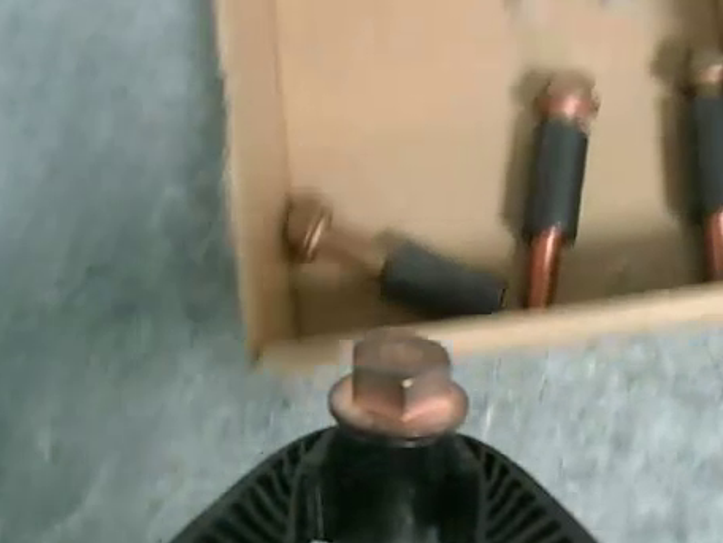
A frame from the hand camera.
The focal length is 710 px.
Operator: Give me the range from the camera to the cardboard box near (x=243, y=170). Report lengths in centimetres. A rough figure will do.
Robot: 20 cm
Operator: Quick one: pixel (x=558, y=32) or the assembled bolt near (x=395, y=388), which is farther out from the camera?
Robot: pixel (x=558, y=32)
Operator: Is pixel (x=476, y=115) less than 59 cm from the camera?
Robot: yes
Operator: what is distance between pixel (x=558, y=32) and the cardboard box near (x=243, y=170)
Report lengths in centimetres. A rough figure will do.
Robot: 12 cm
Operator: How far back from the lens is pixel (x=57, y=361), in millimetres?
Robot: 242 mm
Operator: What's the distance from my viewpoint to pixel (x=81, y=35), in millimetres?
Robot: 272 mm
